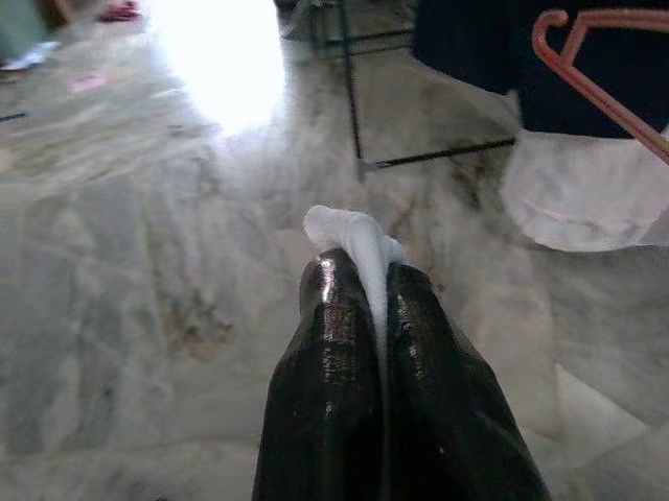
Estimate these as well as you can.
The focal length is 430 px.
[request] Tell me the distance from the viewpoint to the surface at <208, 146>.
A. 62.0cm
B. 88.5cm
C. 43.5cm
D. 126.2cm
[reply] D
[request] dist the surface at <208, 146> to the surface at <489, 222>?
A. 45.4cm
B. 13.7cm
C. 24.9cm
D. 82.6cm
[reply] D
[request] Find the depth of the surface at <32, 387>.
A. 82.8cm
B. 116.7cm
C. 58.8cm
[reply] A
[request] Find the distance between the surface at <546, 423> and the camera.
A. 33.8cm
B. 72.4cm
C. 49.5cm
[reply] B
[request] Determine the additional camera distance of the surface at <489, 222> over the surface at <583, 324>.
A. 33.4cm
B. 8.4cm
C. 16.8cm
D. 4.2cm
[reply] C
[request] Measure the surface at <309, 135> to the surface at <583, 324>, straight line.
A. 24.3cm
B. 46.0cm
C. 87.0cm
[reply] C
